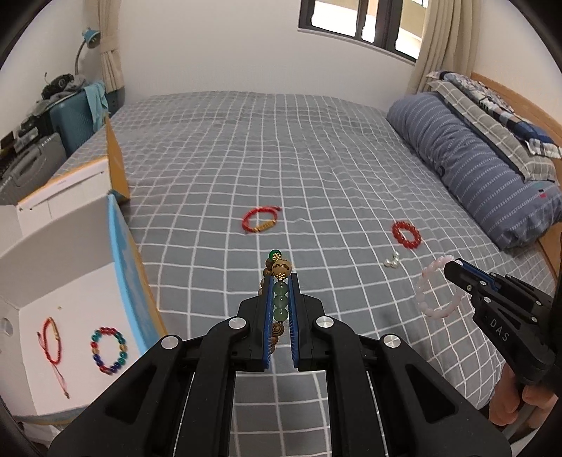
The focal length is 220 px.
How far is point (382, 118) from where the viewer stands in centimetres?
94.1

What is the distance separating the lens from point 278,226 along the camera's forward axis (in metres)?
0.378

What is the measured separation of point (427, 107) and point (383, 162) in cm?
41.4

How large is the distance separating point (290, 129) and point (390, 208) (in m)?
0.488

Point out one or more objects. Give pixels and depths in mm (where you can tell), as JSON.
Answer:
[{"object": "bed", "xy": [316, 148], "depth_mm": 660}, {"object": "brown bead bracelet", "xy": [280, 268]}]

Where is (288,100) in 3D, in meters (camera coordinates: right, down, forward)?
(0.045, -0.628, 0.909)

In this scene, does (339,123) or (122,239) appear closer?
(122,239)

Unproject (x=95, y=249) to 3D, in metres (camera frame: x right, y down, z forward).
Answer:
(-0.277, 0.028, 0.235)

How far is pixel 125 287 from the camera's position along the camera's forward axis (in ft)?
0.467

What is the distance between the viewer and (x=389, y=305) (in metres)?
0.283

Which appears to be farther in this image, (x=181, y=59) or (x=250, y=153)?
(x=181, y=59)

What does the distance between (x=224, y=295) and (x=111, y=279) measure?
0.185 m

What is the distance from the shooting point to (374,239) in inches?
14.87

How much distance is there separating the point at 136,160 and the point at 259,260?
520 mm

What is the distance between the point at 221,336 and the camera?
0.066 meters

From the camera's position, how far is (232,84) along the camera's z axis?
3.011 ft

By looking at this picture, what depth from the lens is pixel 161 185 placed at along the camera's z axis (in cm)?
44.1

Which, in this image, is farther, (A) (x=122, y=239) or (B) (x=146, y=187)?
(B) (x=146, y=187)
